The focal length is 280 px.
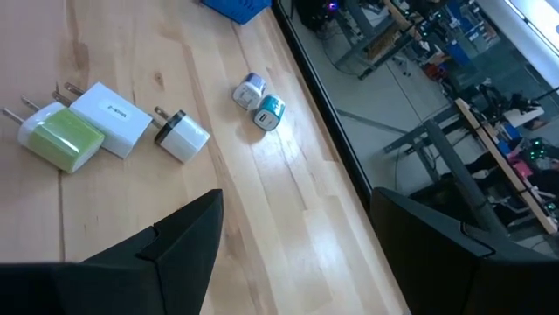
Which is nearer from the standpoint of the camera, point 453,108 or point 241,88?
point 241,88

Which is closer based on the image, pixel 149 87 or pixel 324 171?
pixel 149 87

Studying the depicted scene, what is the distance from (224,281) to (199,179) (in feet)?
0.290

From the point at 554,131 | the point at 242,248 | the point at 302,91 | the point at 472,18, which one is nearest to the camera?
the point at 242,248

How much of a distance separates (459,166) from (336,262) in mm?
2531

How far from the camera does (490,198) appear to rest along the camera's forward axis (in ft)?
7.848

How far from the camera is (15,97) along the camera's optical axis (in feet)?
0.624

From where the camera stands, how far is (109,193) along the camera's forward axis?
199mm

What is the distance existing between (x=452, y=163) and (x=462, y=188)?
0.244 m

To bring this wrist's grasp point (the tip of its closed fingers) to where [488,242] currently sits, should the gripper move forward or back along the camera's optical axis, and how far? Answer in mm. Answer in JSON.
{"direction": "back", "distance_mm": 45}

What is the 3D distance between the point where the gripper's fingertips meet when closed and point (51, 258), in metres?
0.155

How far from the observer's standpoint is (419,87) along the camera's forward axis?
4.446 metres

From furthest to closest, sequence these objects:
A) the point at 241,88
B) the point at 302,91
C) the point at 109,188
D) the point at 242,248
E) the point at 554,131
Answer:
the point at 554,131 → the point at 302,91 → the point at 241,88 → the point at 242,248 → the point at 109,188

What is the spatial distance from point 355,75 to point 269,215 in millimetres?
3631

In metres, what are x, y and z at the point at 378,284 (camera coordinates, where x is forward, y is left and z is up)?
(0.348, -0.124, -0.160)

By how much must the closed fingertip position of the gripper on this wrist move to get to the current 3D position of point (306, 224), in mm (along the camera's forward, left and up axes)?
(208, -21, -59)

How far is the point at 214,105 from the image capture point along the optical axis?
320 millimetres

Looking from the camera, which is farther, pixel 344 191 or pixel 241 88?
pixel 344 191

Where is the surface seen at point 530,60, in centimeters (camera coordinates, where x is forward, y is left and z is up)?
(404.6, -364.2, 135.7)

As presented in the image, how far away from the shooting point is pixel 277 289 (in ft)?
0.820

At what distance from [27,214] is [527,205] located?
293.7 cm

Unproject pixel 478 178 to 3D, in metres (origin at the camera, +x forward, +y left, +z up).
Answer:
(2.496, -1.778, -0.203)

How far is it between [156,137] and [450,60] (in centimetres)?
531.8

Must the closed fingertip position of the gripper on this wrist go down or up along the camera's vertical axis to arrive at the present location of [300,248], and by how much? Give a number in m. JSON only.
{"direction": "down", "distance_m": 0.078}

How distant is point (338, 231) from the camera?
1.146ft

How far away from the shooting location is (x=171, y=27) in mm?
340

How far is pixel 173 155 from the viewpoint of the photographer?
25.0 centimetres
